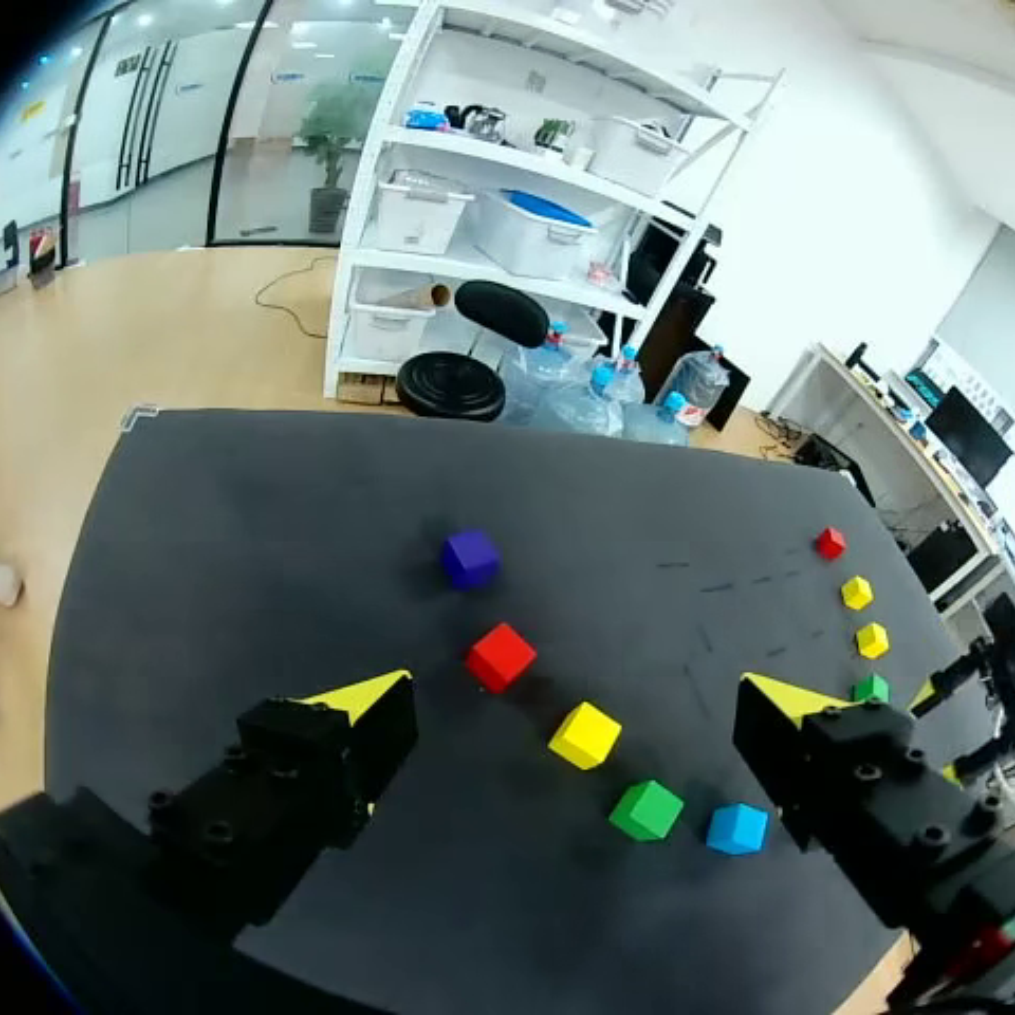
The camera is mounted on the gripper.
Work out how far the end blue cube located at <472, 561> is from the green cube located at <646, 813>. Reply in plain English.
Best guess: 201 mm.
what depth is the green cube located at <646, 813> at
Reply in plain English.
I'd say 223 mm.
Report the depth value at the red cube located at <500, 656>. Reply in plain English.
It's about 261 mm away.
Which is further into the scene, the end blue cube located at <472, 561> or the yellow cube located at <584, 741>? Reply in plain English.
The end blue cube is deeper.
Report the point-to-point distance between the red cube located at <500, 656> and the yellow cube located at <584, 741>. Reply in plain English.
It's about 73 mm.
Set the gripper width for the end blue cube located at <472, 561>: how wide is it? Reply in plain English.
That'd be about 36 mm.
